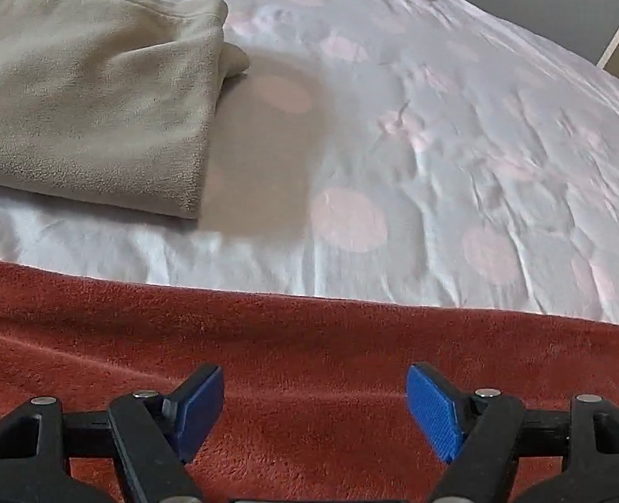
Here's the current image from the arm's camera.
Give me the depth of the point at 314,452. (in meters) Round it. 0.25 meters
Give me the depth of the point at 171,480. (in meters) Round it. 0.07 meters
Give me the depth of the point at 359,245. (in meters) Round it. 0.40 meters
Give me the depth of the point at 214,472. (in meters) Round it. 0.22 meters
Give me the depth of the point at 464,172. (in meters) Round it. 0.51 meters
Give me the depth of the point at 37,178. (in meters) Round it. 0.32 meters
